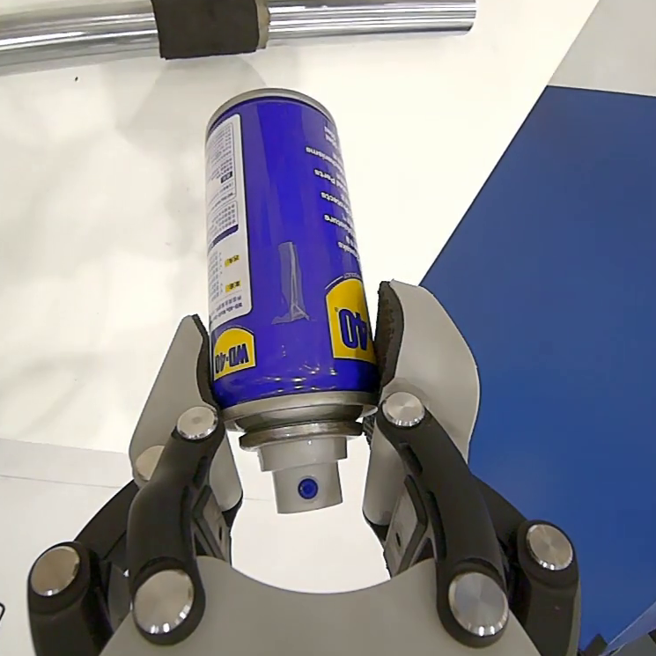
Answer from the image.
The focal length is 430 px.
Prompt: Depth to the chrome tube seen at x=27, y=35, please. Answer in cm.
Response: About 12.5 cm from the camera.

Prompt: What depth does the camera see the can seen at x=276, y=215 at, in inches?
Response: Looks like 4.4 in.

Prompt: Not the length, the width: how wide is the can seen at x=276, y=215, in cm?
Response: roughly 4.0 cm

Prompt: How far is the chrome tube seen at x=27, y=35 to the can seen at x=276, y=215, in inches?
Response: ~4.0 in

